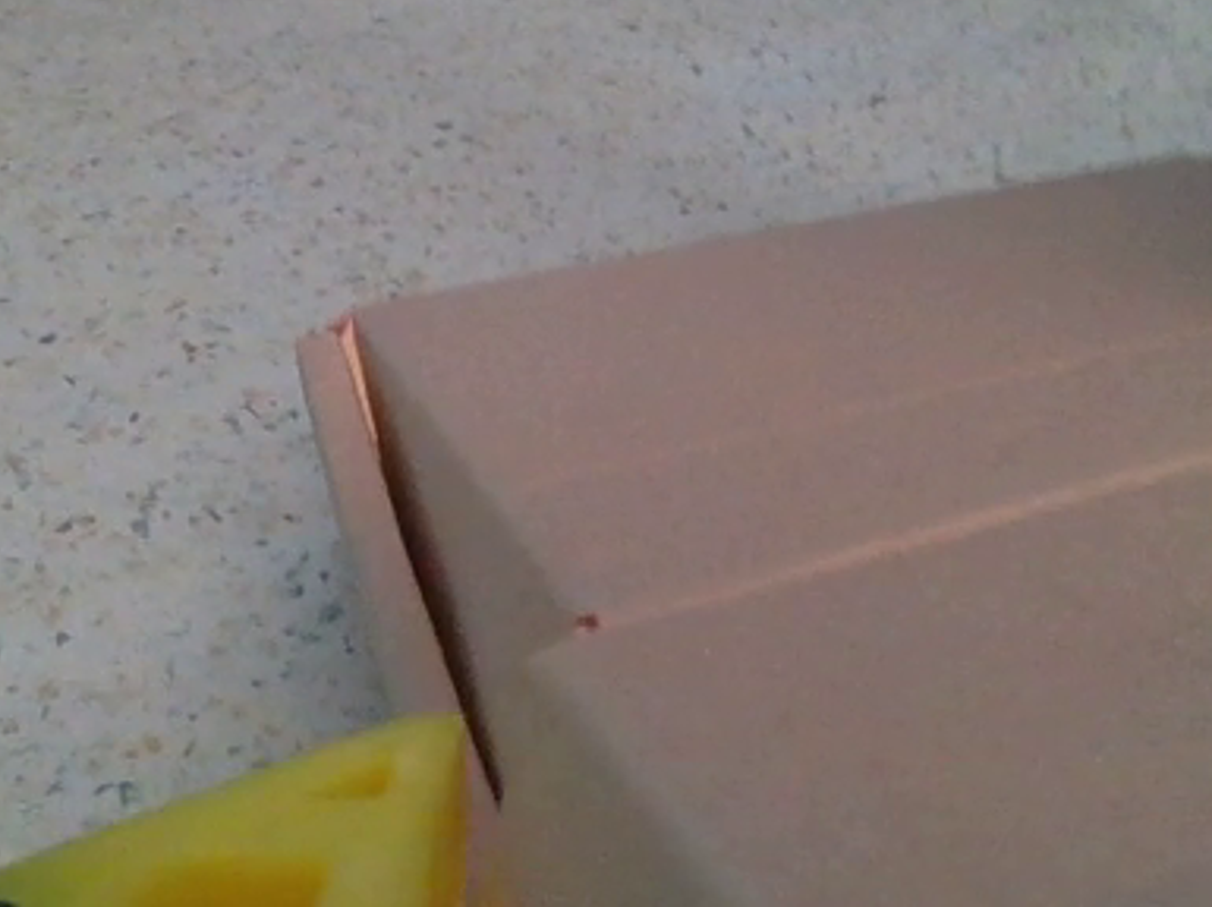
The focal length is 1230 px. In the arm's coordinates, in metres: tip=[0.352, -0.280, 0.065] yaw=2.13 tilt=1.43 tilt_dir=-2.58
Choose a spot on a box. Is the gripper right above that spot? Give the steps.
Box: at (738, 587)
Spot straight below the gripper: (532, 782)
Error right in the picture ≈ 0.015 m
Error up in the picture ≈ 0.005 m
Picture right, in the arm's axes = (cos(yaw), sin(yaw)) = (cos(2.13), sin(2.13)) = (-0.531, 0.848)
Picture up, in the arm's axes = (-sin(yaw), cos(yaw)) = (-0.848, -0.531)
Move = error right * picture right + error up * picture up = 0.015 * (-0.531, 0.848) + 0.005 * (-0.848, -0.531) = (-0.012, 0.010) m
Goal = tip + move = (0.352, -0.280) + (-0.012, 0.010) = (0.340, -0.270) m
Length of the move = sqrt((-0.012)^2 + 0.010^2) = 0.016 m
Lined up (within 0.02 m)? 0.016 < 0.02, so yes
